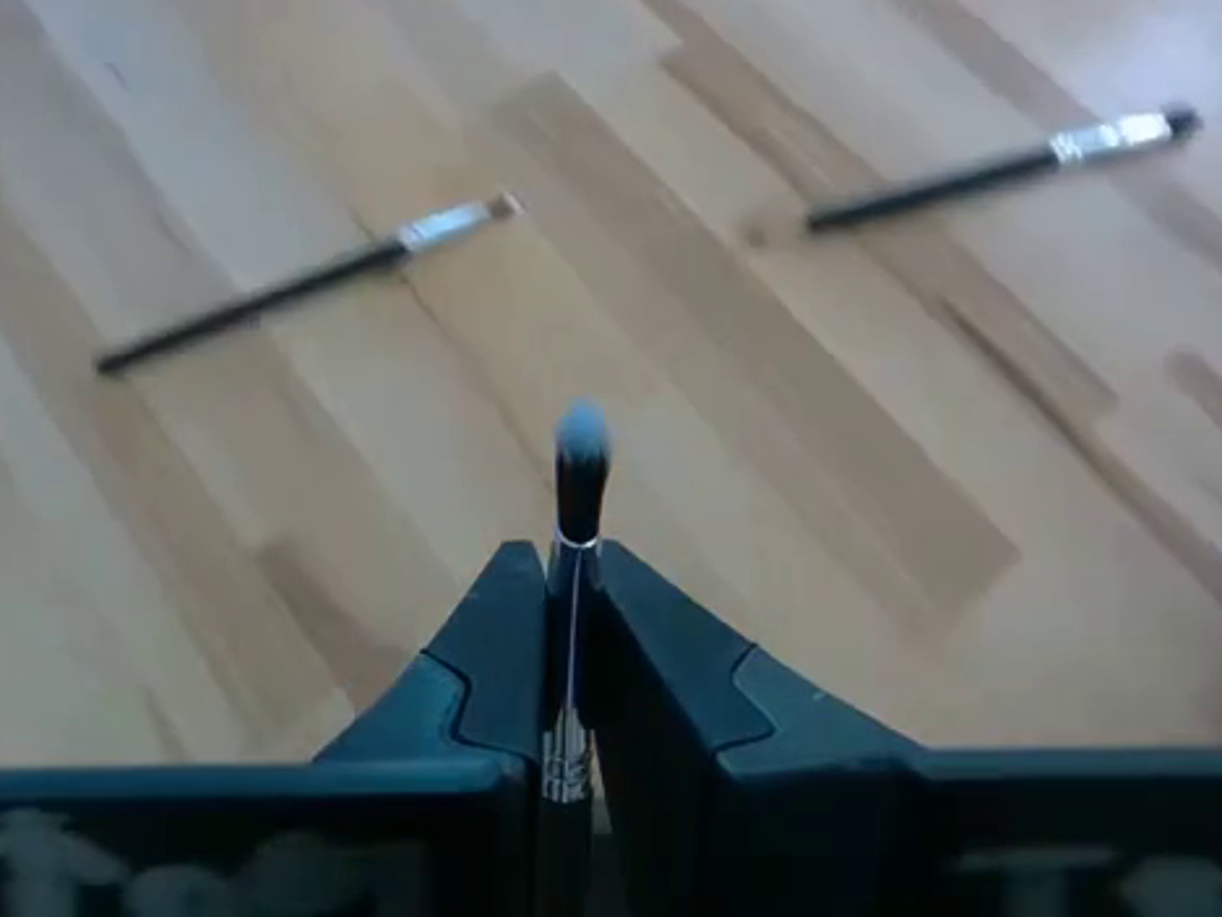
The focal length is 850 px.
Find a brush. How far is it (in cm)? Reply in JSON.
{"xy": [433, 230], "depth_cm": 28.0}
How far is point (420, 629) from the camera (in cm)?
24.3
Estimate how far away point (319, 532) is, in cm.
25.2
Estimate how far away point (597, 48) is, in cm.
29.9
